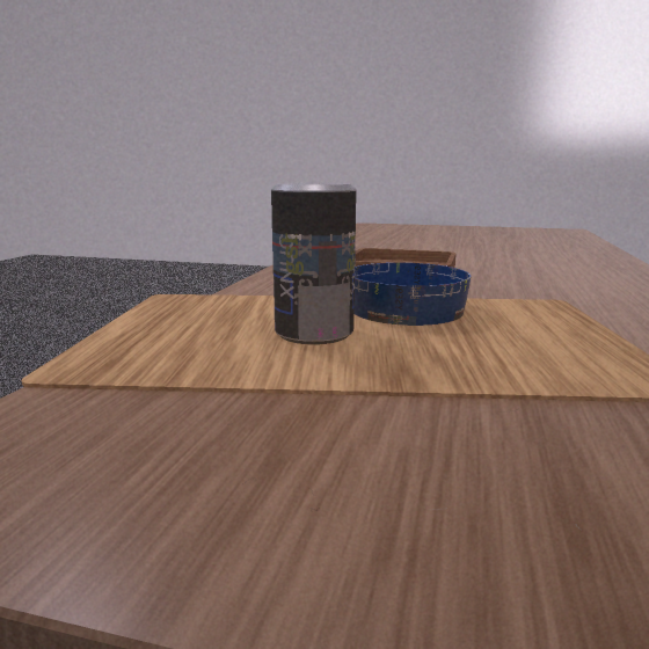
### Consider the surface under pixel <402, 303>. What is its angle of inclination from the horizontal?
83 degrees

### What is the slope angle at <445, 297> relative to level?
84 degrees

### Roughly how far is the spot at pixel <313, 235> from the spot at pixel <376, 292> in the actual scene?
103 mm

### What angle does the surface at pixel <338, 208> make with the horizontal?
90 degrees

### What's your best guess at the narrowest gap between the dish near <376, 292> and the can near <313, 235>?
27 mm

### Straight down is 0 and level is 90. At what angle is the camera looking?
74 degrees

